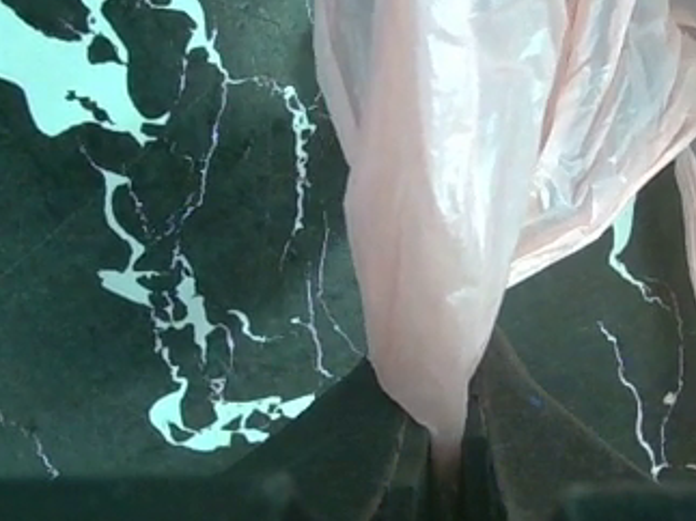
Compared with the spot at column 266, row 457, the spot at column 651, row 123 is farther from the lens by 0.095 m.
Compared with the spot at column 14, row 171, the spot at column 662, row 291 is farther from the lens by 0.046 m.
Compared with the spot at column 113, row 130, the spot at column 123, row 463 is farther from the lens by 0.025 m.
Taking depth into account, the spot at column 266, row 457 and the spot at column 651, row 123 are 0.127 m apart.
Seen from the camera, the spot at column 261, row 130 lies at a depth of 0.166 m.
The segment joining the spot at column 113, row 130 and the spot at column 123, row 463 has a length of 0.065 m.
